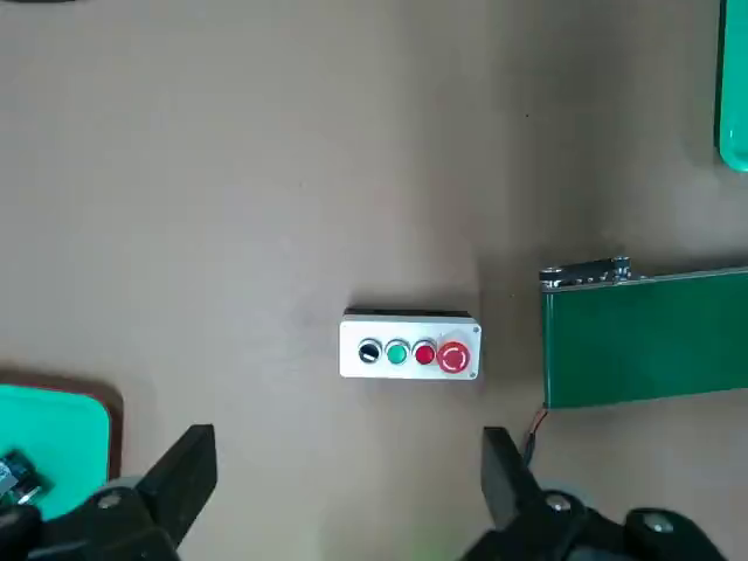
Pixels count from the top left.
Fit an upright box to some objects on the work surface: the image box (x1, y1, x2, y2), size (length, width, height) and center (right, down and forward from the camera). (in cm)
1. control box with buttons: [339, 309, 482, 380]; [16.9, 7.6, 8.8]; [4.3, 7.6, 57.0] cm

